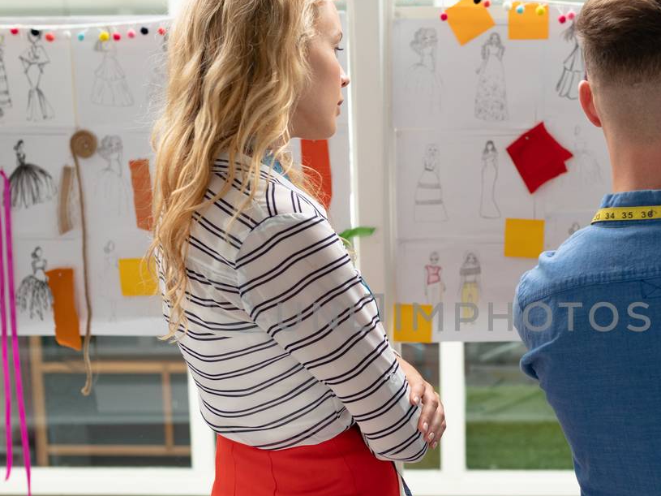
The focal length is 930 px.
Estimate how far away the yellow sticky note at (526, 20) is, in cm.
187.1
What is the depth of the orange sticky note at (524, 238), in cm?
192.5
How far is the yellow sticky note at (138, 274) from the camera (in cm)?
198.7
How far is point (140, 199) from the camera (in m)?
1.957
